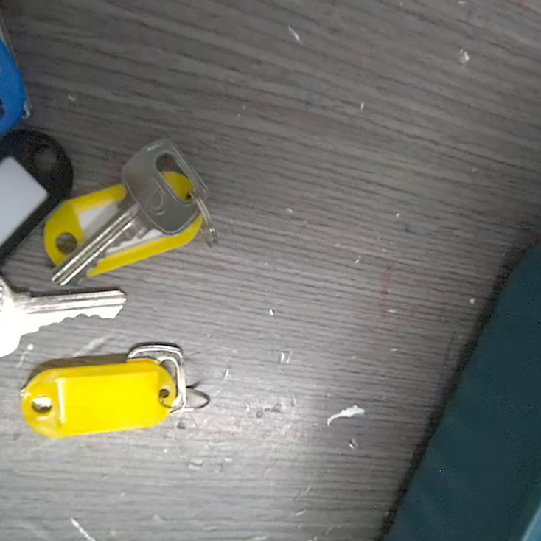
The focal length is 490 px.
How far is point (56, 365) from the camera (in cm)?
16.2
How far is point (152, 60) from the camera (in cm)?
14.3
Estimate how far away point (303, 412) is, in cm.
19.2
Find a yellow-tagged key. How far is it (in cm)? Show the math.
Location: (127, 394)
Opposite edges: (23, 411), (184, 378)
Apparent size = √((184 − 23)² + (411 − 378)²) = 164 px
Physical size ≈ 5.3 cm
Distance = focal length × physical size ÷ apparent size = 490 × 5.3 ÷ 164 = 15.8 cm
